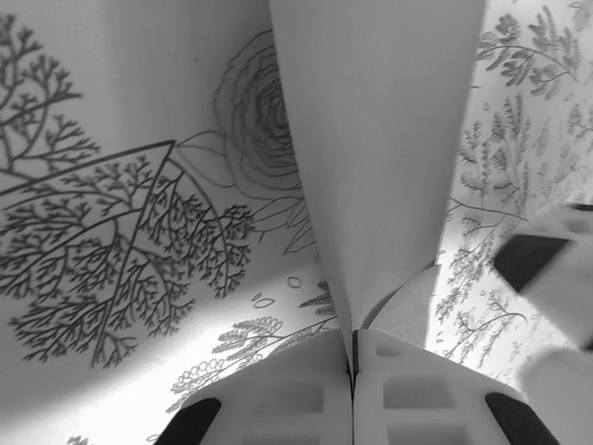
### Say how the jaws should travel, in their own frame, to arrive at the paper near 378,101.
7 millimetres right, then 47 millimetres up, then 39 millimetres forward

